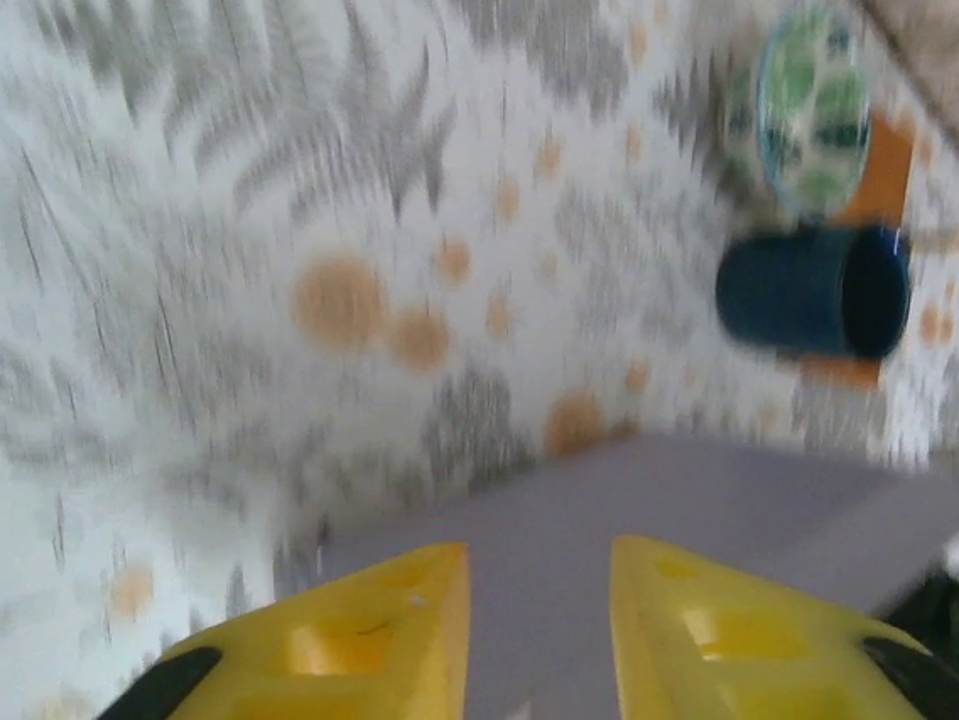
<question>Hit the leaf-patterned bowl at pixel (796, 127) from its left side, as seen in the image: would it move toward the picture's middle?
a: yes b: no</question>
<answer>b</answer>
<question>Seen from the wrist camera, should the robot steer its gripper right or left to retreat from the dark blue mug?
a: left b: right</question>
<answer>a</answer>
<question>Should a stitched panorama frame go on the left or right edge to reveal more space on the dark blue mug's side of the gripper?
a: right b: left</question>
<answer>a</answer>
